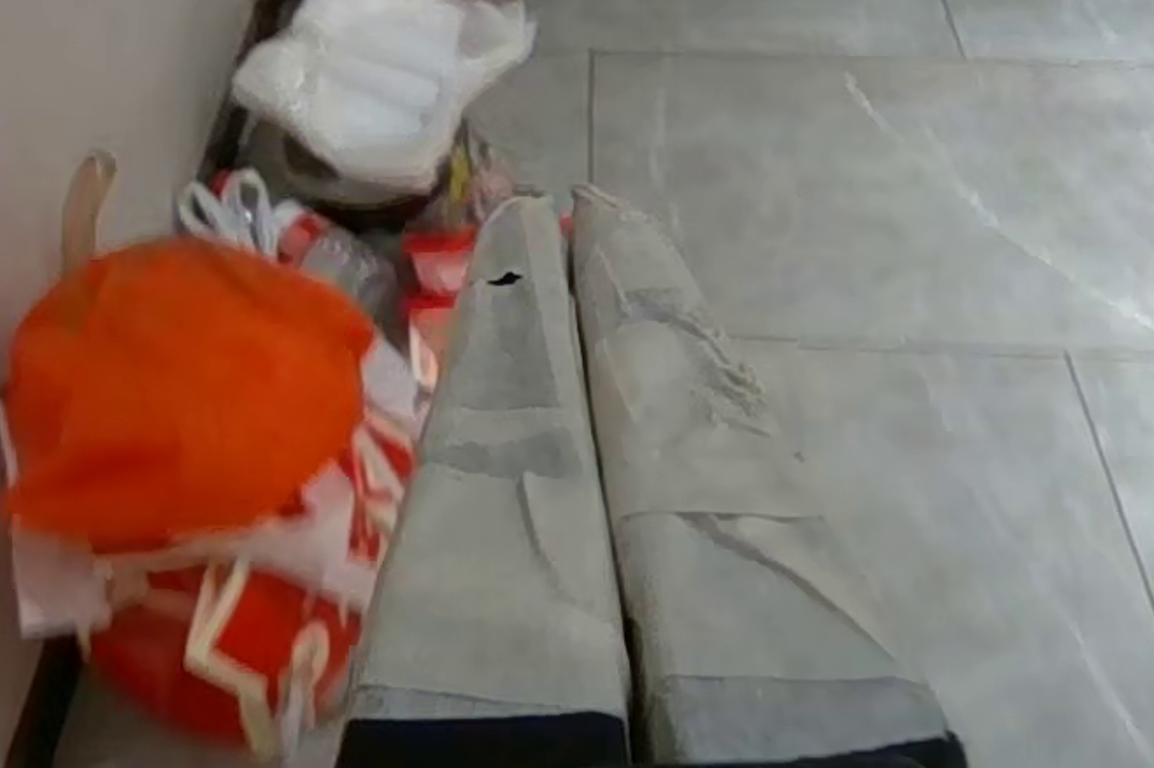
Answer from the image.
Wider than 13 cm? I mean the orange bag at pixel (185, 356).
Yes
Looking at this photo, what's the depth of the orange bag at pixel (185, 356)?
Somewhere near 0.596 m.
